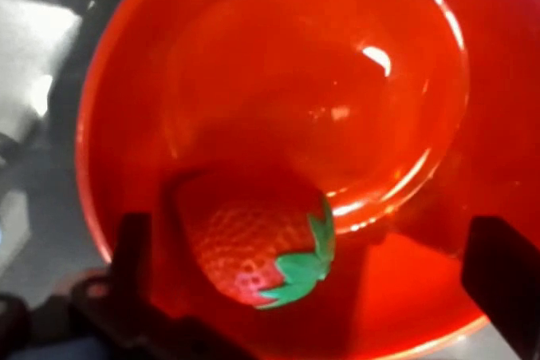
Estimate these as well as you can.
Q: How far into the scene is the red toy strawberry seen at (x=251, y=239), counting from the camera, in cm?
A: 16.8
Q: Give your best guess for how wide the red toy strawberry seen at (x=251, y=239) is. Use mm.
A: 46
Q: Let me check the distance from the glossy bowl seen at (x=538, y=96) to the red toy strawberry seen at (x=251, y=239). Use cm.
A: 9.4
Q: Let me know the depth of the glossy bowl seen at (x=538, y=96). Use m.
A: 0.171
